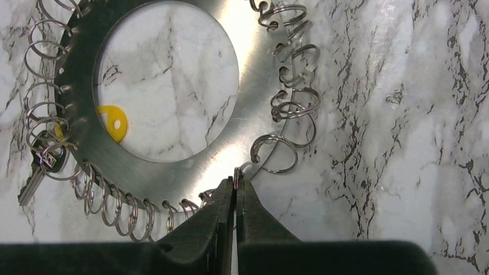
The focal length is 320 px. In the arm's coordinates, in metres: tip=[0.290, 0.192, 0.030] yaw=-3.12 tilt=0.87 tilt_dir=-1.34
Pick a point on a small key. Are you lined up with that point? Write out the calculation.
Small key: pixel (54, 160)
Where the gripper would land, going straight down: (245, 181)
Error right in the image ≈ -0.121 m
Error up in the image ≈ 0.011 m
Image right, in the arm's axes = (cos(yaw), sin(yaw)) = (cos(-3.12), sin(-3.12)) = (-1.000, -0.022)
Image up, in the arm's axes = (-sin(yaw), cos(yaw)) = (0.022, -1.000)
Move = error right * image right + error up * image up = -0.121 * (-1.000, -0.022) + 0.011 * (0.022, -1.000) = (0.121, -0.008) m
Target = tip + move = (0.290, 0.192) + (0.121, -0.008) = (0.411, 0.184) m
Length of the move = sqrt(0.121^2 + (-0.008)^2) = 0.121 m
Lined up (within 0.02 m)? 0.121 >= 0.02, so no
